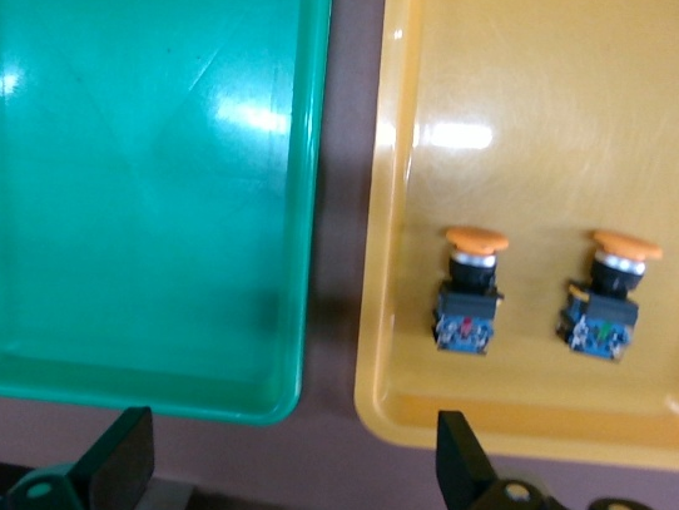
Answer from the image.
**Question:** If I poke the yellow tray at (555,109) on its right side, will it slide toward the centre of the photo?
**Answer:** Yes.

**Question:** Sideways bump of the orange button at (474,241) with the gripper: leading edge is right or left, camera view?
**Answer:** Right.

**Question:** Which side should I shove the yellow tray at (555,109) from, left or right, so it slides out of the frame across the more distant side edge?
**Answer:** Right.

